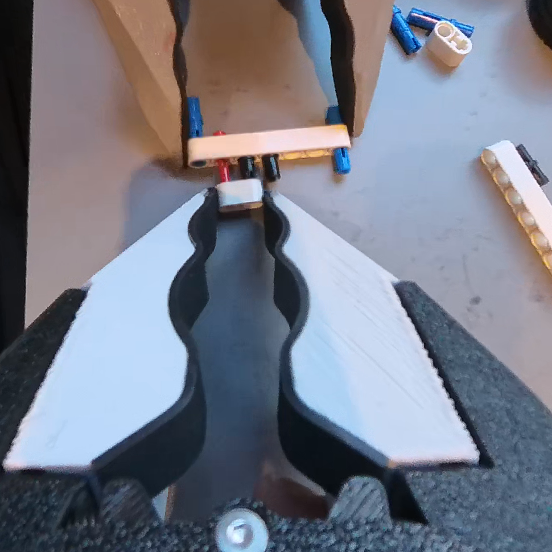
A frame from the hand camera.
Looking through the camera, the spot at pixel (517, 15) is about 6.9 inches away.
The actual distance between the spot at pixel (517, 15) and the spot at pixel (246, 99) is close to 4.4 inches.
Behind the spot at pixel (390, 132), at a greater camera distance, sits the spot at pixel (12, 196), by 3.7 inches.
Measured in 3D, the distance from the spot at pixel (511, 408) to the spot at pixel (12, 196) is 10.8 inches.
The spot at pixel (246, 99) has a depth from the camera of 6.3 inches.
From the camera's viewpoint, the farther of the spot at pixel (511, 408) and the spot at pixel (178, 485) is the spot at pixel (178, 485).
